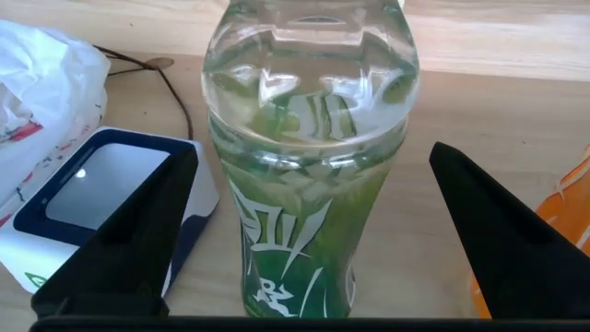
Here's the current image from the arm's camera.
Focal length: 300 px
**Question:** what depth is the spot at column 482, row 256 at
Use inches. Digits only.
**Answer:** 3.6

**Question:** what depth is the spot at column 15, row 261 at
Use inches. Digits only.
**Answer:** 7.3

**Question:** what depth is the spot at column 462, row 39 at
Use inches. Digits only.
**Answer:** 16.6

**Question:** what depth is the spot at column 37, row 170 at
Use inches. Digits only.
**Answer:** 10.3

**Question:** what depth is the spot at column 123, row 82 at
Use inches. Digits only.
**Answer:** 17.7

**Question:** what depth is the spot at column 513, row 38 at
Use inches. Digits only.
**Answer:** 16.1

